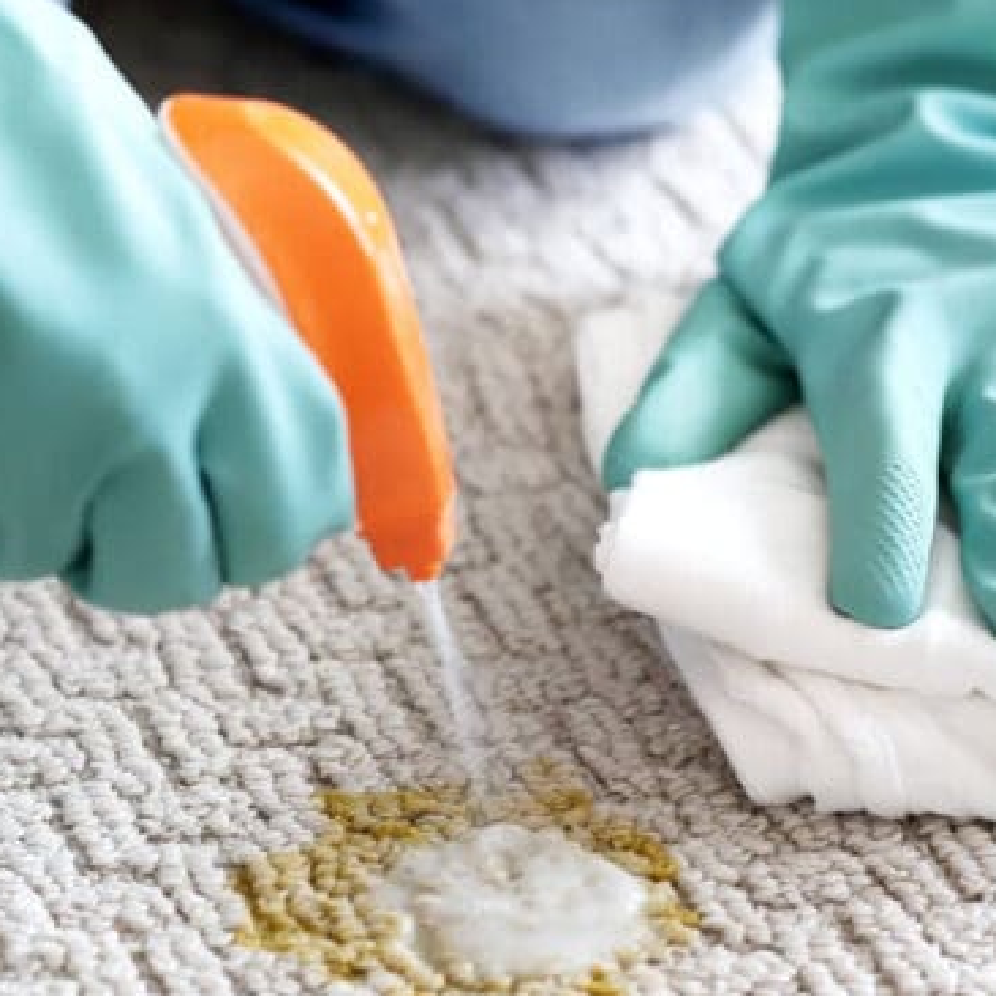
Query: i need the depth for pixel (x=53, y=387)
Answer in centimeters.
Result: Approximately 89.2 cm
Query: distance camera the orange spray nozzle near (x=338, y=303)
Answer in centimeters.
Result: Approximately 92.5 cm
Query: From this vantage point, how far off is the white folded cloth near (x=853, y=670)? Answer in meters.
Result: Approximately 0.991 m
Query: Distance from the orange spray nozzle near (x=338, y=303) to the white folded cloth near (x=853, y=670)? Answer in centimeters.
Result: Approximately 16.0 cm
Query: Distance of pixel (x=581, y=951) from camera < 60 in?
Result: Yep
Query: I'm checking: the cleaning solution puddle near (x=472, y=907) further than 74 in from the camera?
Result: Nope
